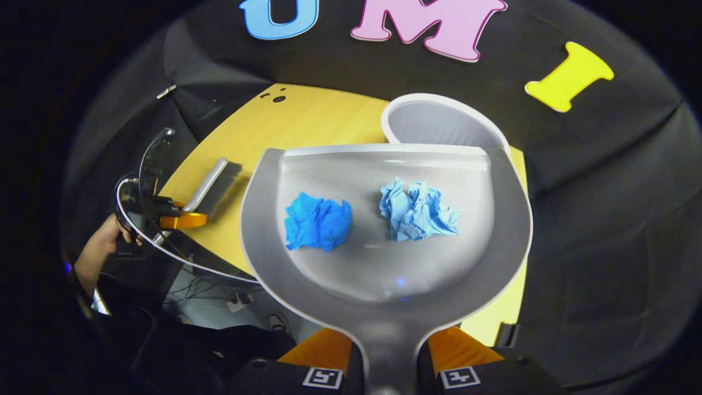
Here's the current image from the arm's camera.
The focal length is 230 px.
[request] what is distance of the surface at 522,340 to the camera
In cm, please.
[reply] 31.2 cm
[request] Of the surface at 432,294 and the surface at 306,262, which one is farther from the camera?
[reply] the surface at 306,262
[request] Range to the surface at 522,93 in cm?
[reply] 40.7 cm
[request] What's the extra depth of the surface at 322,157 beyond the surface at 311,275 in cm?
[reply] 2.9 cm
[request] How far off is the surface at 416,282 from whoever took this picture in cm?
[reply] 13.6 cm
